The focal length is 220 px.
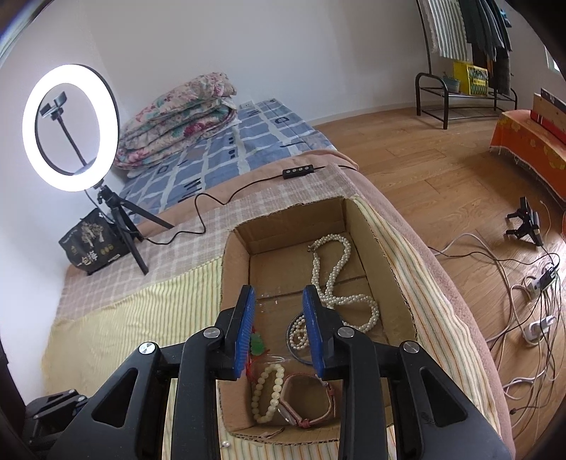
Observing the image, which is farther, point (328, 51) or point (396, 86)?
point (396, 86)

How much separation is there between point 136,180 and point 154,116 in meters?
0.35

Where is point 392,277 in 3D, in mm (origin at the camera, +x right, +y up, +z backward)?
(109, -40, -185)

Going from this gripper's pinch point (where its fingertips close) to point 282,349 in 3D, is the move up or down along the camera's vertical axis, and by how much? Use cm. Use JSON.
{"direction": "down", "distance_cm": 9.2}

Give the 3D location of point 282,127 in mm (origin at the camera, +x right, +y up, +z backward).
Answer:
(15, 426, -784)

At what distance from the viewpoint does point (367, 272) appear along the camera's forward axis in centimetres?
24.9

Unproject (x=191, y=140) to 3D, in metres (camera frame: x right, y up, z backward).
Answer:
(-0.442, 0.483, -0.975)

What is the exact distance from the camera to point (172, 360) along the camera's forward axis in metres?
0.07

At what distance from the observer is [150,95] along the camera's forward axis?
3.569ft

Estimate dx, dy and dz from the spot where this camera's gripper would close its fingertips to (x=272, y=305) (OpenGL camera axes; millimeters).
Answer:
(-8, -51, -136)

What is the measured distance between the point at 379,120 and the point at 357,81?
14.30 inches

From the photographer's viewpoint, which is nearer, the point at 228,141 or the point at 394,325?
the point at 394,325

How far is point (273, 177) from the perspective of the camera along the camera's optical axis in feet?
1.58

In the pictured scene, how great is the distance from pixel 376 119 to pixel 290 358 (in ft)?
5.51

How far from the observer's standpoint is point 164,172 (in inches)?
32.77

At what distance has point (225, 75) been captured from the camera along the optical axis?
3.259 feet

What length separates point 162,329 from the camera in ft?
0.94

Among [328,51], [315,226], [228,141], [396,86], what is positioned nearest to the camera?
[315,226]

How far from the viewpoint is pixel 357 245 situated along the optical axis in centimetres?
27.5

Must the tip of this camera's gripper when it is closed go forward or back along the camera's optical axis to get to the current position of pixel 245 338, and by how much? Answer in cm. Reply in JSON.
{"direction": "back", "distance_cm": 4.5}

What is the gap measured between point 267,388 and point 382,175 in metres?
0.97

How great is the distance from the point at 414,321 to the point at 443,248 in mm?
601

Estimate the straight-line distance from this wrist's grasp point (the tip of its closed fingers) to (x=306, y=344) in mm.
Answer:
123

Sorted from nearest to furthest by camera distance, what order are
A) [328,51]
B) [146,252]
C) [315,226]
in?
[315,226]
[146,252]
[328,51]

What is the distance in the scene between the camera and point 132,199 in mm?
761

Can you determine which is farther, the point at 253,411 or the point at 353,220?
the point at 353,220

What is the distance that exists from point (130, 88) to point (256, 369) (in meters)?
1.75
